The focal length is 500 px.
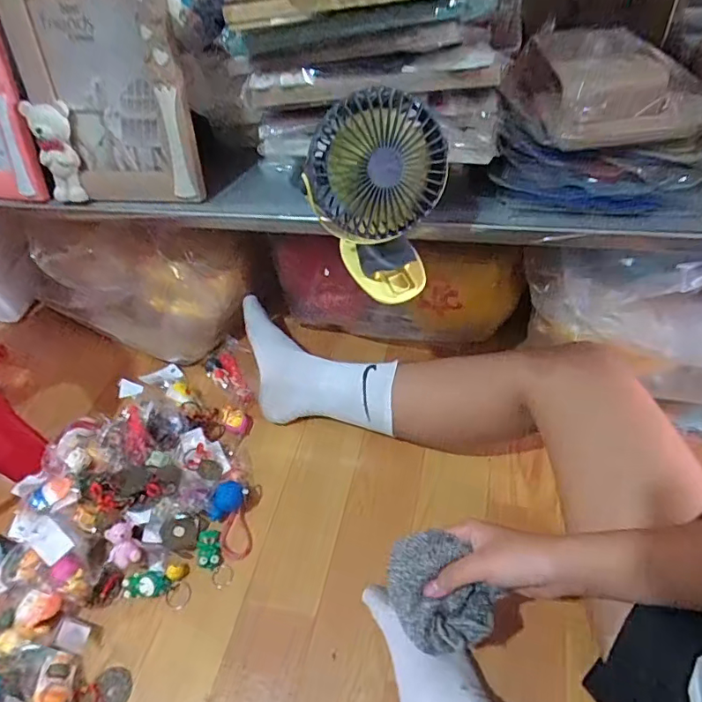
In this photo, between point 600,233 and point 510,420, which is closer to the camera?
point 600,233

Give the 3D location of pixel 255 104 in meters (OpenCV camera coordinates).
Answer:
(-0.095, -0.244, 0.497)

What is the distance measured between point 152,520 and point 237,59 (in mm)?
505

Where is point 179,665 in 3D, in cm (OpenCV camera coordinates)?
(-17.6, 32.3, 51.6)

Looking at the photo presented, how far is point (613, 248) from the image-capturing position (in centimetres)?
48.4

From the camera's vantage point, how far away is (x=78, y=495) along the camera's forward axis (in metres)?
0.573

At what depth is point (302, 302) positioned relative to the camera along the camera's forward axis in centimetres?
75.0

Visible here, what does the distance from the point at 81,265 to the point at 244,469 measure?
402mm

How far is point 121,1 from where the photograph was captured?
47.9 centimetres

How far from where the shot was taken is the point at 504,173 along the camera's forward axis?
49.2cm

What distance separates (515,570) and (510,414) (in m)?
0.196

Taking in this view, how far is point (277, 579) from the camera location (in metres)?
0.564

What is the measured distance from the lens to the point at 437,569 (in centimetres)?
41.4

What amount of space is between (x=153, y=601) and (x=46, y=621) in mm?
106

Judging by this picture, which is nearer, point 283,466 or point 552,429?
point 552,429

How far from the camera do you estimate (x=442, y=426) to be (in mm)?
593

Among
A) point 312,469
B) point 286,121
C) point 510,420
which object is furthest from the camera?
point 312,469

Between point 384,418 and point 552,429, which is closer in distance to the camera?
point 552,429

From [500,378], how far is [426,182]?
9.34 inches

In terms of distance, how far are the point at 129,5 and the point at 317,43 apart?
0.188 metres

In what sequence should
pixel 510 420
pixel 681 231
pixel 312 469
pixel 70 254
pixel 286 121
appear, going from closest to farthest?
pixel 681 231 < pixel 286 121 < pixel 510 420 < pixel 312 469 < pixel 70 254

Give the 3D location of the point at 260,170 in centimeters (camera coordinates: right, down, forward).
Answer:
(-11.0, -21.9, 61.0)

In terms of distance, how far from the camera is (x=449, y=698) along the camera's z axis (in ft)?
1.436
